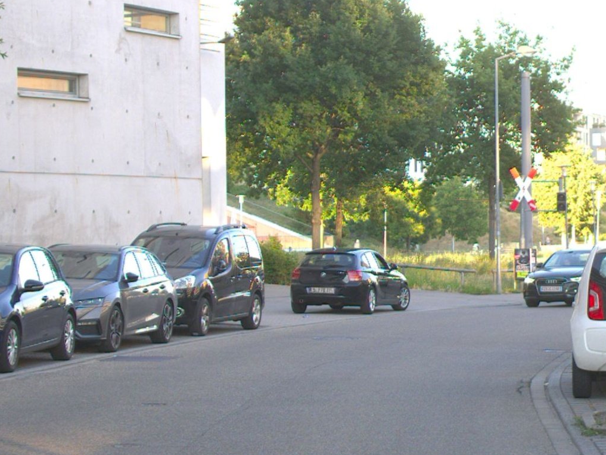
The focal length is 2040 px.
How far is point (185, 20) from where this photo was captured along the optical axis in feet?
143

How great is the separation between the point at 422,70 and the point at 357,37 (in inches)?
109

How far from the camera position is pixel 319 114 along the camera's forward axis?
2609 inches

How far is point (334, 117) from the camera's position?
6603 cm

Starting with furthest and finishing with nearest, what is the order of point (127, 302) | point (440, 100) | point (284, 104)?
point (440, 100)
point (284, 104)
point (127, 302)

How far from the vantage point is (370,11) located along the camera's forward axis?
6607 cm

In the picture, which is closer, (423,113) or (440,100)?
(423,113)

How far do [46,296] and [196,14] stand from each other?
20.0 metres

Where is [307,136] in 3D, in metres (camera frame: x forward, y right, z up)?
(65.52, 0.16, 2.88)

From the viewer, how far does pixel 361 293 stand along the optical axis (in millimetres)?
43499

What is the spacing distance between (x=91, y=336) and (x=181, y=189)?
16805 mm

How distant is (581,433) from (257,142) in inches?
1968

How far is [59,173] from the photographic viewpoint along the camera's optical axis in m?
39.4

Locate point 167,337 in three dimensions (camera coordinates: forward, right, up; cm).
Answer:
(3208, -212, -170)

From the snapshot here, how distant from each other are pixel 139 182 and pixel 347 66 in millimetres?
24576

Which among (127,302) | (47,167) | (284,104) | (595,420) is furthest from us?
(284,104)

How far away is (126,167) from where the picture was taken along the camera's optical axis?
135ft

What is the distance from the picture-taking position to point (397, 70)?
66272 mm

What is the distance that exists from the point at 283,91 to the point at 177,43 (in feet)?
73.3

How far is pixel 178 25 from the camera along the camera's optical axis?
143 ft

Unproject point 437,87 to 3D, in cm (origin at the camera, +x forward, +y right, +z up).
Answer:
(6810, 447, 464)

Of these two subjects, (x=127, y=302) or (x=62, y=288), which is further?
(x=127, y=302)

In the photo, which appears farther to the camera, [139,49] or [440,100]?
[440,100]
